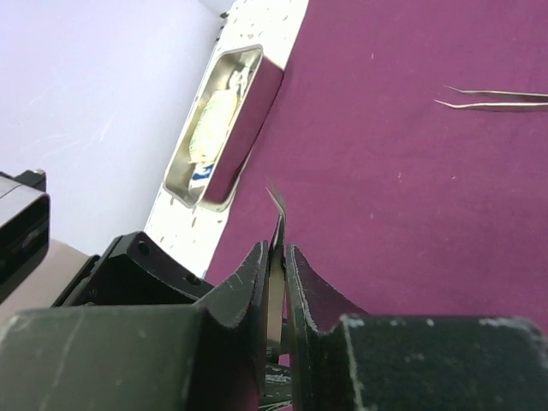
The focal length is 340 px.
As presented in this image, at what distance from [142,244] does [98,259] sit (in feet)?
0.086

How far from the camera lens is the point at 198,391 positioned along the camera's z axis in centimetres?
3.3

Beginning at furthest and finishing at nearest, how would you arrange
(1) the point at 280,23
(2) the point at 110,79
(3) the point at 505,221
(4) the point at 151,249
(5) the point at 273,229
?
(2) the point at 110,79
(1) the point at 280,23
(5) the point at 273,229
(3) the point at 505,221
(4) the point at 151,249

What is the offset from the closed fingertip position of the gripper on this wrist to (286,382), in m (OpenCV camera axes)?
(0.004, 0.070, 0.022)

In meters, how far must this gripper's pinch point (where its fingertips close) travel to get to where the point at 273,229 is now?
0.225

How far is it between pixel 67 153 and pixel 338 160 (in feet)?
1.820

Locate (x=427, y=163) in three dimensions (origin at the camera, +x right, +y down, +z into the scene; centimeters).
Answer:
(11.4, -3.7, 26.1)

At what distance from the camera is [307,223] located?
33.8 centimetres

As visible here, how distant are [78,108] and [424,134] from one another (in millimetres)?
630

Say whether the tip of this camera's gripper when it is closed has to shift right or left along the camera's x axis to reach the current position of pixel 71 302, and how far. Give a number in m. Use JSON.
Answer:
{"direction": "left", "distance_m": 0.093}

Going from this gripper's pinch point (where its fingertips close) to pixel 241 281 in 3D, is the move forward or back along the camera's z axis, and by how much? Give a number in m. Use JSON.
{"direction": "back", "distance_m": 0.052}

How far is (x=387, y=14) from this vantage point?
343 mm

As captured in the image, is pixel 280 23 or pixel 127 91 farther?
pixel 127 91

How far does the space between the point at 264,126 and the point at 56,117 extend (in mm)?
425

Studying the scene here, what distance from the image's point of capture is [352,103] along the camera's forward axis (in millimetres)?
343

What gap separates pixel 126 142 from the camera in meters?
0.691

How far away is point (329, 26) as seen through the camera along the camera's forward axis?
41.3 centimetres

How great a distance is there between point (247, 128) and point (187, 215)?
0.189 m

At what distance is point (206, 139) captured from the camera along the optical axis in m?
0.488

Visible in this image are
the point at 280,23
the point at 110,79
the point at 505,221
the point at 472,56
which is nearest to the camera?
the point at 505,221

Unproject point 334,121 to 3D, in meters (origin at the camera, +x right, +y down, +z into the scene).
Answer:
(0.056, -0.094, 0.354)

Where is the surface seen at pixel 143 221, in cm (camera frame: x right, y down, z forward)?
(-30.2, 2.3, 73.9)

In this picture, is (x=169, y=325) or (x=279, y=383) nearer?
(x=169, y=325)

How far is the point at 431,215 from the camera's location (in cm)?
24.7

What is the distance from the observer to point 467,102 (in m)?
0.252

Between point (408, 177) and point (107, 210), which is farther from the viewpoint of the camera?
point (107, 210)

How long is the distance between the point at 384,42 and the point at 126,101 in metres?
0.543
